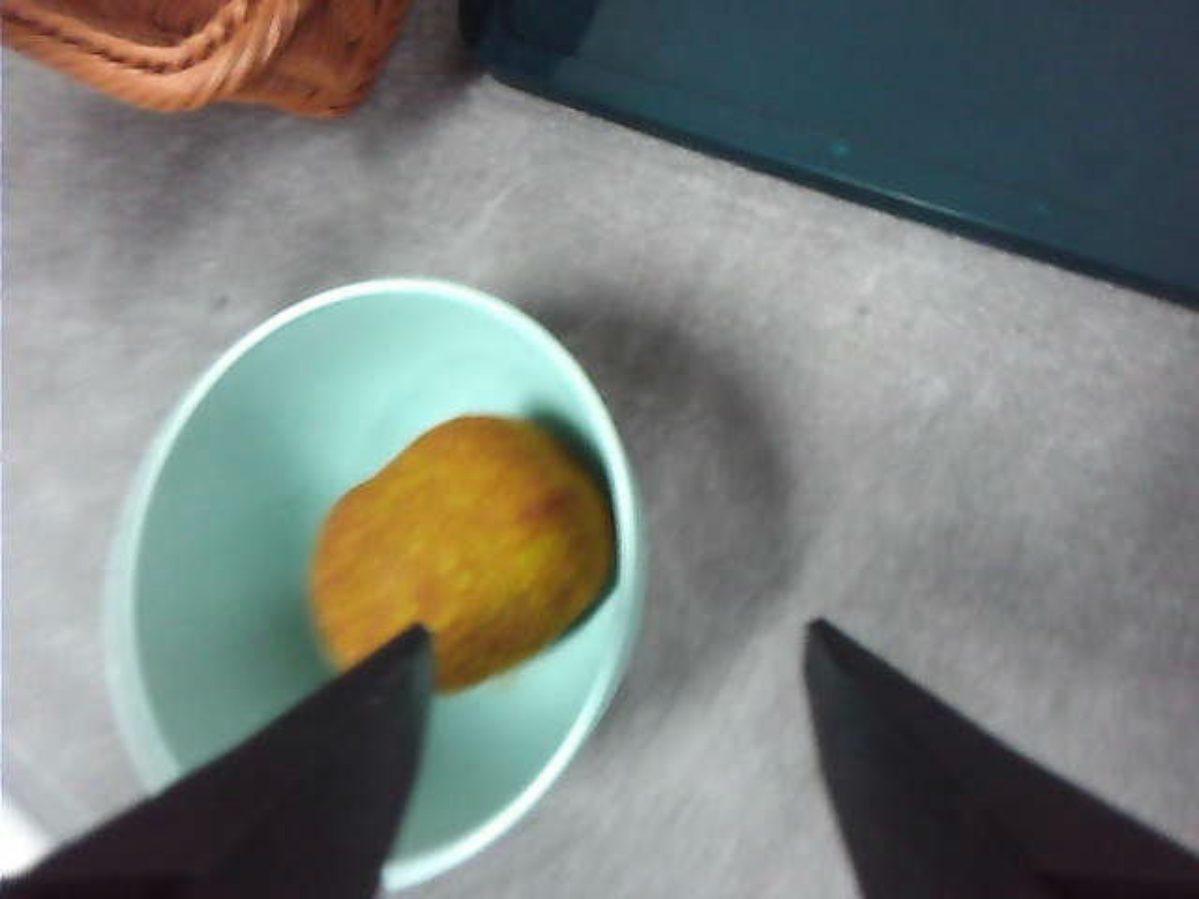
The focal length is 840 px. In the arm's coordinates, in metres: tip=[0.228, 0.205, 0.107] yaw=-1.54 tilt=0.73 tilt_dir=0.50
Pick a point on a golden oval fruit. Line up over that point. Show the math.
Golden oval fruit: at (465, 547)
Spot straight below the gripper: (750, 661)
Offset right in the image ≈ -0.047 m
Offset up in the image ≈ 0.022 m
Image right, in the arm's axes = (cos(yaw), sin(yaw)) = (cos(-1.54), sin(-1.54)) = (0.031, -1.000)
Image up, in the arm's axes = (-sin(yaw), cos(yaw)) = (1.000, 0.031)
Move = offset right * image right + offset up * image up = -0.047 * (0.031, -1.000) + 0.022 * (1.000, 0.031) = (0.021, 0.048) m
Goal = tip + move = (0.228, 0.205) + (0.021, 0.048) = (0.249, 0.253) m
Distance to move = sqrt(0.021^2 + 0.048^2) = 0.052 m
Already lined up (within 0.02 m)? 0.052 >= 0.02, so no
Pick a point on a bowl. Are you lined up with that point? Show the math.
Bowl: at (208, 471)
Spot straight below the gripper: (750, 661)
Offset right in the image ≈ -0.110 m
Offset up in the image ≈ 0.041 m
Image right, in the arm's axes = (cos(yaw), sin(yaw)) = (cos(-1.54), sin(-1.54)) = (0.031, -1.000)
Image up, in the arm's axes = (-sin(yaw), cos(yaw)) = (1.000, 0.031)
Move = offset right * image right + offset up * image up = -0.110 * (0.031, -1.000) + 0.041 * (1.000, 0.031) = (0.038, 0.111) m
Goal = tip + move = (0.228, 0.205) + (0.038, 0.111) = (0.266, 0.316) m
Distance to move = sqrt(0.038^2 + 0.111^2) = 0.117 m
Lined up (within 0.02 m)? 0.117 >= 0.02, so no
